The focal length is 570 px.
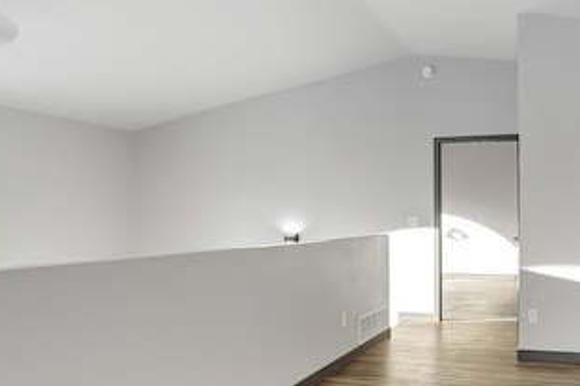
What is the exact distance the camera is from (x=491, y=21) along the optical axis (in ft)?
16.1

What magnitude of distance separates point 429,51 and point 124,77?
10.5 ft

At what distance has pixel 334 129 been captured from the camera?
22.3 feet

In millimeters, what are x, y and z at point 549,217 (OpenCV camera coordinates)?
(2130, 198, 4390)

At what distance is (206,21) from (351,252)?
227 cm

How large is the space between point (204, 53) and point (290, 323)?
2.95 metres

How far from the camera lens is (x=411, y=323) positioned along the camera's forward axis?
6184 mm

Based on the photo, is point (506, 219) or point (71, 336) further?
point (506, 219)

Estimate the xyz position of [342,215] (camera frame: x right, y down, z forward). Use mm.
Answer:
(652, 273, 6746)

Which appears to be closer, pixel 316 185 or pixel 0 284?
pixel 0 284

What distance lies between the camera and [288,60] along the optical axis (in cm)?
613

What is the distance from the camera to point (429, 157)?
20.6ft

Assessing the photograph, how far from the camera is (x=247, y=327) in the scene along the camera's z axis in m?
3.26

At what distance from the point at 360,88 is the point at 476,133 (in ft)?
4.86

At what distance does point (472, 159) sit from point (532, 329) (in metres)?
6.51

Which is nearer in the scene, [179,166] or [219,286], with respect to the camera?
[219,286]

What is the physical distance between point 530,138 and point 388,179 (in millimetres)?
2189

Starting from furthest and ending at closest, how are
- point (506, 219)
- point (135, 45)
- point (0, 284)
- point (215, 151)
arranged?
point (506, 219), point (215, 151), point (135, 45), point (0, 284)

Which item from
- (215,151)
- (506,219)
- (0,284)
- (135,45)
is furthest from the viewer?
(506,219)

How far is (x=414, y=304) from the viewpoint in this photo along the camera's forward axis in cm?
637

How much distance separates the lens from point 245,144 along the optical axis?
24.0 feet

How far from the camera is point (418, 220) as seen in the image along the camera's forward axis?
6.31m

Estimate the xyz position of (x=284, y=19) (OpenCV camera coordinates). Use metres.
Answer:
(-0.02, -1.51, 5.08)
